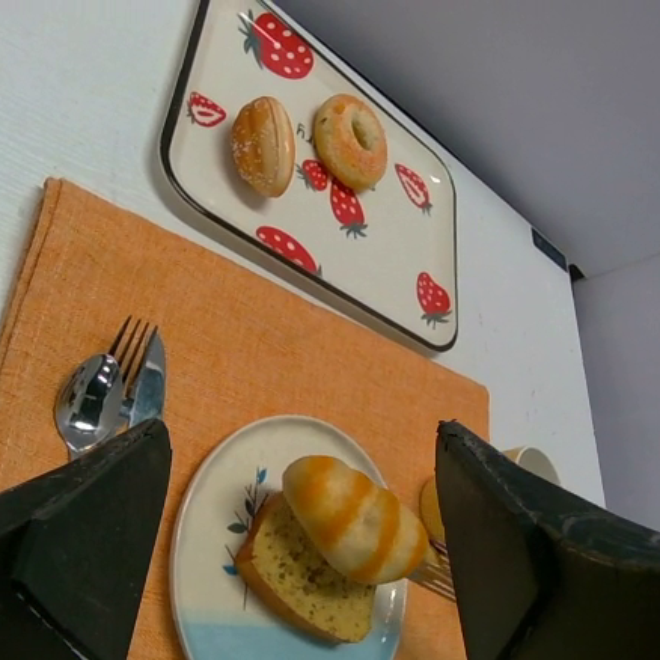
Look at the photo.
Input: What lateral offset separates the slice located at (281,564) from the gripper's fingertips?
Output: Compared with the fingertips, the slice located at (281,564) sits off to the side by 20 millimetres to the left.
Input: How far is the slice located at (281,564) in front of your fingers, counting only the direction they point?
Output: The forward offset of the slice located at (281,564) from the gripper's fingertips along the gripper's axis is 57 millimetres.
